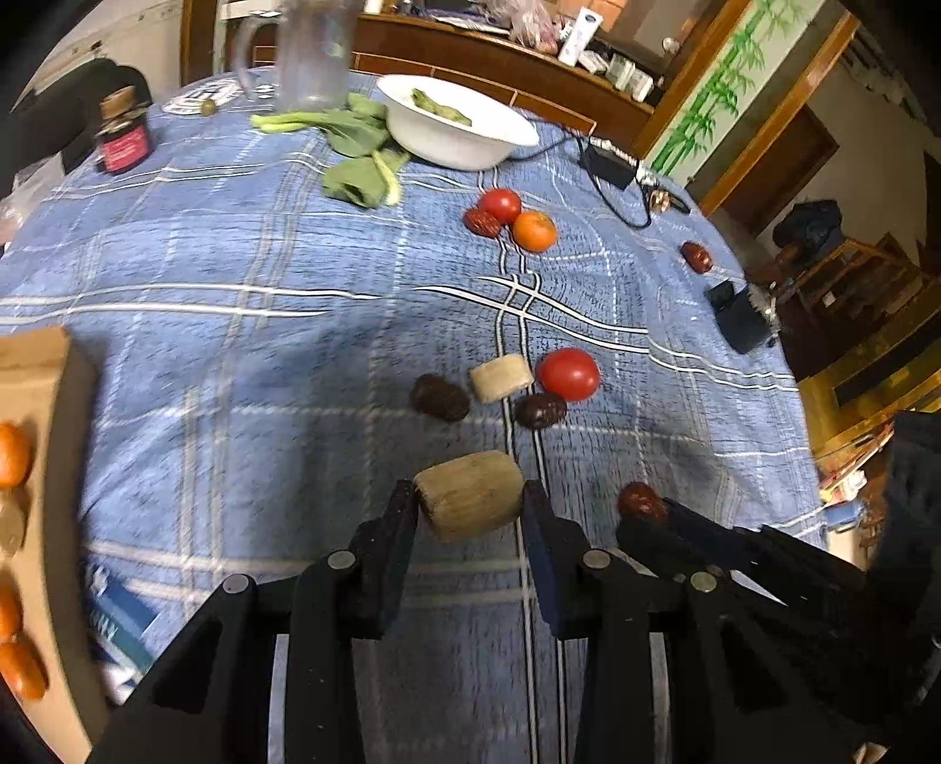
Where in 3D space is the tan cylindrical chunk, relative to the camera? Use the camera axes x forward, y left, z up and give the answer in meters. (0.109, 0.000, -0.031)
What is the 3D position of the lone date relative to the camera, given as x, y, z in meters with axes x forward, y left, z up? (0.333, -0.261, 0.159)
